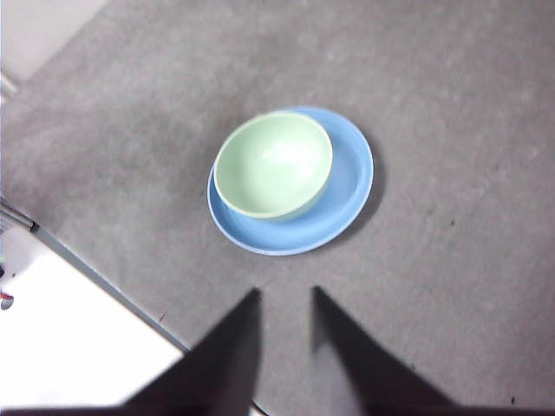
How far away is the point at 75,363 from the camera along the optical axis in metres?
0.439

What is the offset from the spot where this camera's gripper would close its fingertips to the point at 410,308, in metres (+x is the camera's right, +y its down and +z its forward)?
(0.120, 0.069, 0.254)

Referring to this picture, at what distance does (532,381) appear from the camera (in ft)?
1.073

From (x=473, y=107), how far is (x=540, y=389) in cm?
30.2

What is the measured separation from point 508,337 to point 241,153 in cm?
33.1

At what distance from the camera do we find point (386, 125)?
1.581 ft

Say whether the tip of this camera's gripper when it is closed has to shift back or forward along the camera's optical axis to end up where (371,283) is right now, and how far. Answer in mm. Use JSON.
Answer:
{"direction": "forward", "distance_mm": 273}

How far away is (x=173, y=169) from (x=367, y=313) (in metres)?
0.320

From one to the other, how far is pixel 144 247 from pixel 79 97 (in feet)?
1.103

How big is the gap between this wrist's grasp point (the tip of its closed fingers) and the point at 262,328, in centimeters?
29.8

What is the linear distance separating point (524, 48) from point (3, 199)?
748 mm

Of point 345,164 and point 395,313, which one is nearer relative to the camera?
point 395,313

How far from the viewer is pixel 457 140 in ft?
1.468

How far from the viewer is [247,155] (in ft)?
1.554

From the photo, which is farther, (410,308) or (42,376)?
(42,376)

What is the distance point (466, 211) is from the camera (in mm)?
407

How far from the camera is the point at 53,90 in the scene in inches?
27.04

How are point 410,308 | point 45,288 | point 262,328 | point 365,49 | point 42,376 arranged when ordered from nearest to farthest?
1. point 410,308
2. point 262,328
3. point 42,376
4. point 45,288
5. point 365,49

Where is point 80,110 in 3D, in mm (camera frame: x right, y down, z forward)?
(-333, -158, 642)

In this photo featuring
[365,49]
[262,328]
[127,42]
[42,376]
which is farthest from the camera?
[127,42]

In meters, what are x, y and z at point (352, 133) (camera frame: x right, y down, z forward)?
(0.082, -0.088, 0.468)

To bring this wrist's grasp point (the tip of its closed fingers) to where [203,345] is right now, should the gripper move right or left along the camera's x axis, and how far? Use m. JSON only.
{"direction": "left", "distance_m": 0.019}

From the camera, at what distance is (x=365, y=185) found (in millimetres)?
440

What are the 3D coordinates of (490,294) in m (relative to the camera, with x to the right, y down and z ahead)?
(0.191, 0.081, 0.366)

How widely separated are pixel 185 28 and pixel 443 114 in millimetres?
461

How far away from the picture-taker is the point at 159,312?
0.441 metres

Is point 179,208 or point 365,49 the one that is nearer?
point 179,208
